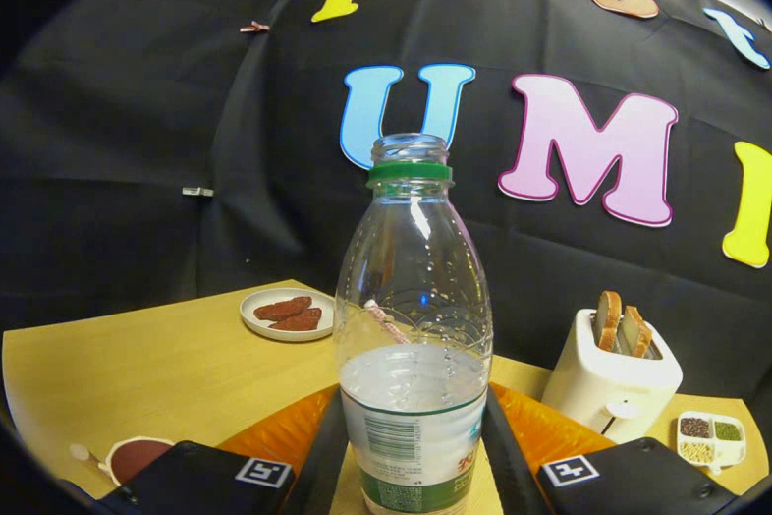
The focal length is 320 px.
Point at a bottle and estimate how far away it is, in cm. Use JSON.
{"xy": [412, 334], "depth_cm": 9.8}
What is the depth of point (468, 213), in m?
0.61
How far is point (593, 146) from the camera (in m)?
0.49
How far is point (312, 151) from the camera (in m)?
0.79
